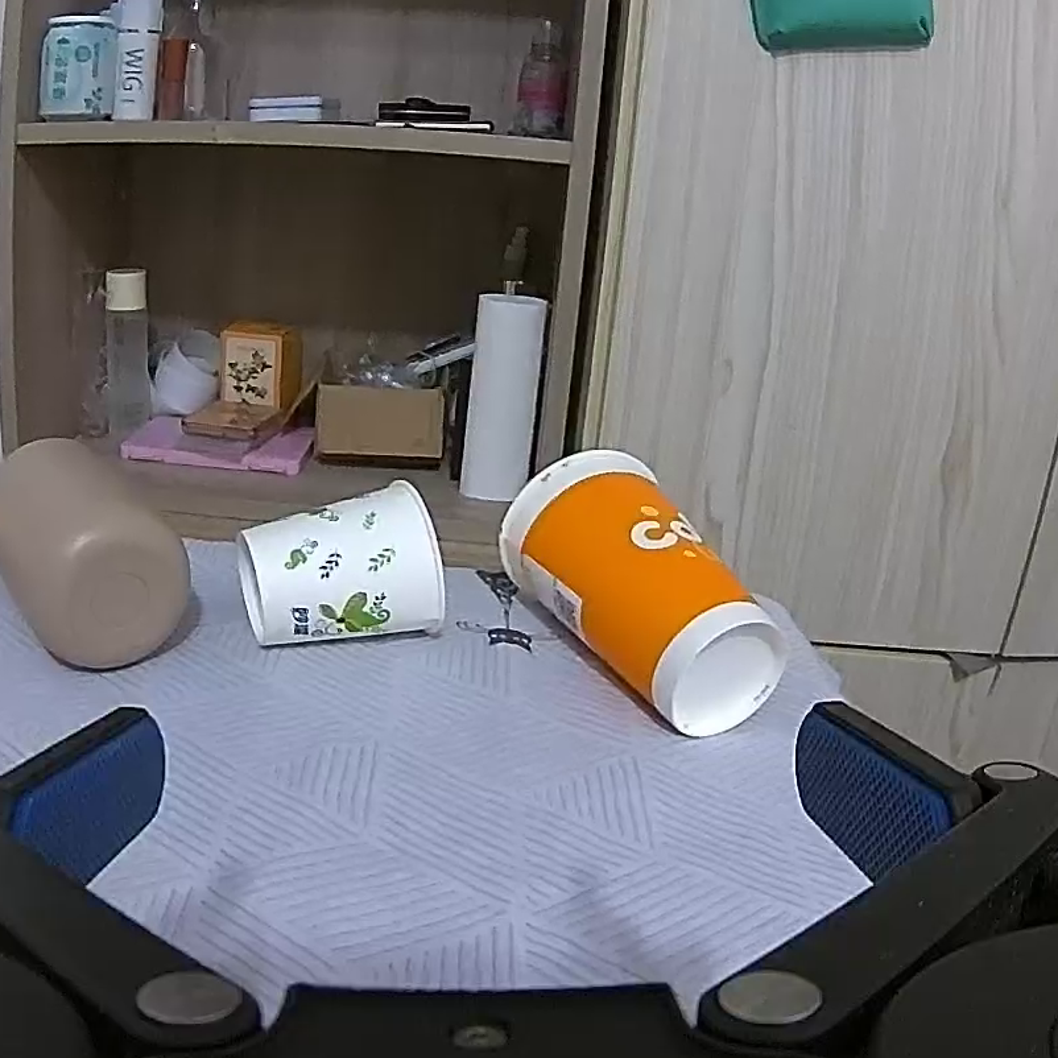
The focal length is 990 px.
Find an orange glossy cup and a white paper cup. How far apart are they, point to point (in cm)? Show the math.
Orange glossy cup: pixel (594, 538), depth ~ 43.5 cm
White paper cup: pixel (352, 569), depth ~ 41.8 cm
Offset in the image plane ~ 10.6 cm
Depth offset = 43.5 - 41.8 = 1.7 cm
Total distance = sqrt(offset in the image plane**2 + depth offset**2) = sqrt(10.6**2 + 1.7**2) = 10.7 cm
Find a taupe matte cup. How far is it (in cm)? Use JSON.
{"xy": [89, 563], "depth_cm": 36.9}
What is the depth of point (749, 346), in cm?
68.3
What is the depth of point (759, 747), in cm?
39.1
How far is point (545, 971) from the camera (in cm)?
26.7
